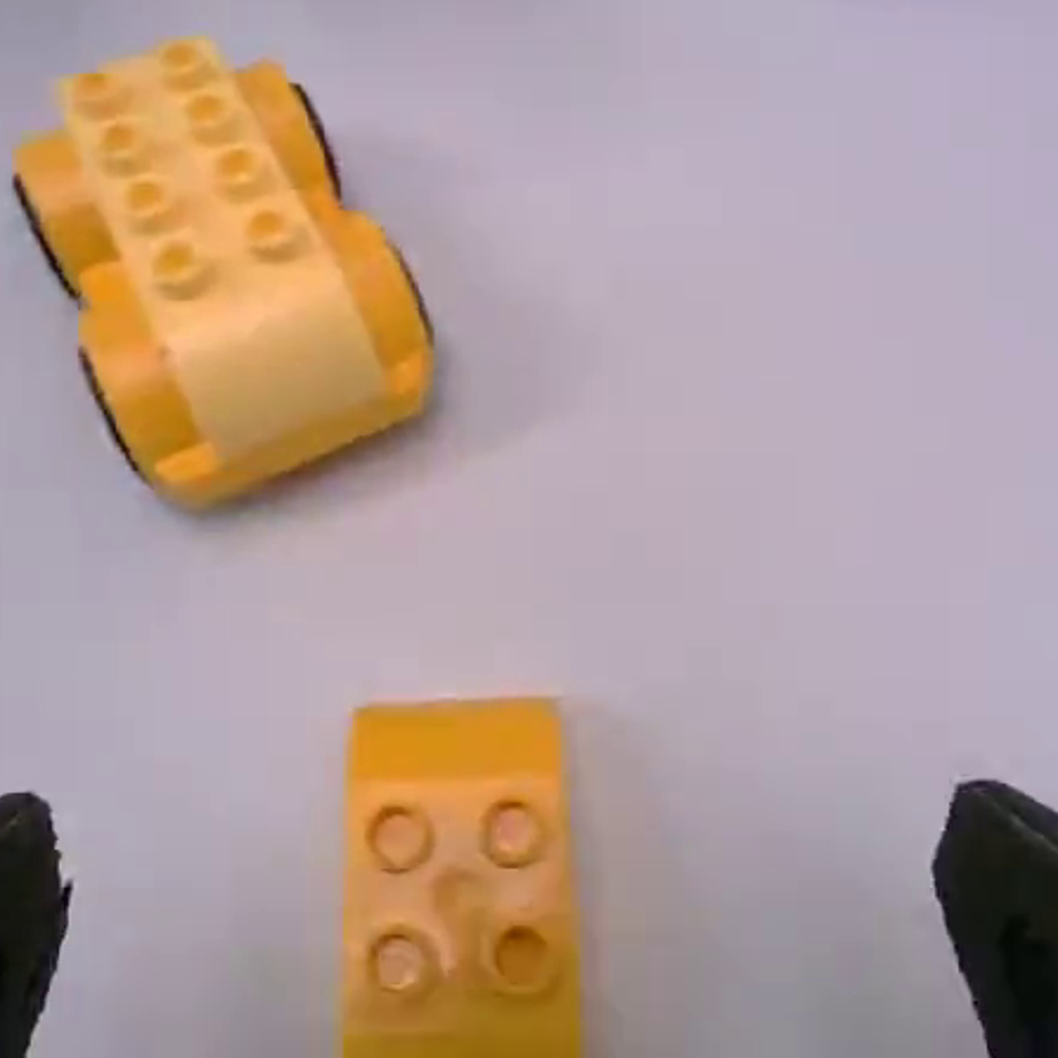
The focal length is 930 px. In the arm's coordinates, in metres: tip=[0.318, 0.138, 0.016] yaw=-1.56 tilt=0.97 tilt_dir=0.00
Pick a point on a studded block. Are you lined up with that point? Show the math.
Studded block: at (460, 881)
Going straight down, the gripper lands at: (502, 883)
Gap right in the picture ≈ -0.006 m
Gap up in the picture ≈ 0.000 m
Picture right, in the arm's axes = (cos(yaw), sin(yaw)) = (cos(-1.56), sin(-1.56)) = (0.011, -1.000)
Picture up, in the arm's axes = (-sin(yaw), cos(yaw)) = (1.000, 0.011)
Move = gap right · picture right + gap up · picture up = -0.006 · (0.011, -1.000) + 0.000 · (1.000, 0.011) = (0.000, 0.006) m
Goal = tip + move = (0.318, 0.138) + (0.000, 0.006) = (0.318, 0.144) m
Distance to move = √(0.000² + 0.006²) = 0.006 m
Lined up (within 0.02 m)? 0.006 < 0.02, so yes
